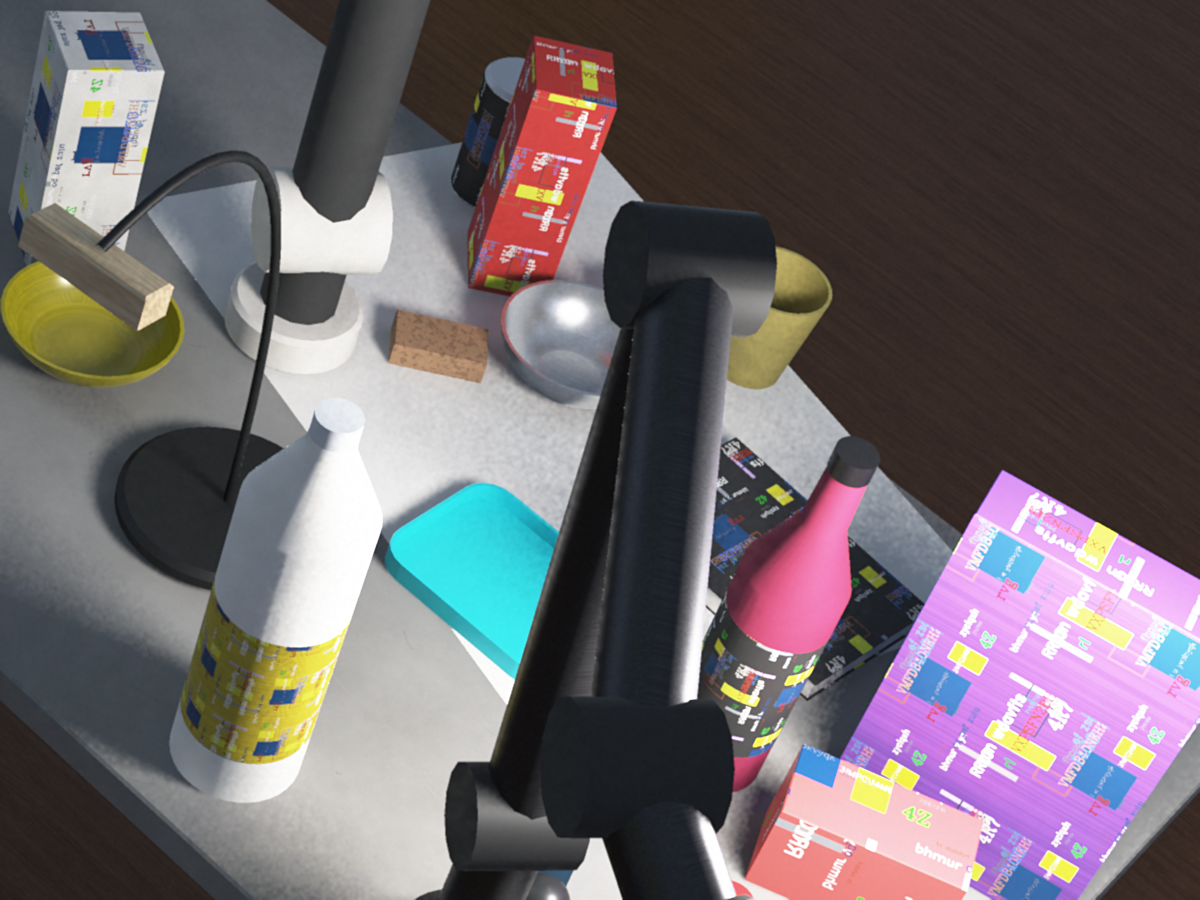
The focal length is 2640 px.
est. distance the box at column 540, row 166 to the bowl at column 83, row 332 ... 0.38 metres
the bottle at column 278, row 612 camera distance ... 1.59 metres
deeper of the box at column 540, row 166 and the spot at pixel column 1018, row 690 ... the box at column 540, row 166
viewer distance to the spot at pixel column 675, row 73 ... 3.94 metres
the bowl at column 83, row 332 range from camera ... 1.98 metres
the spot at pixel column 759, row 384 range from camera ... 2.17 metres
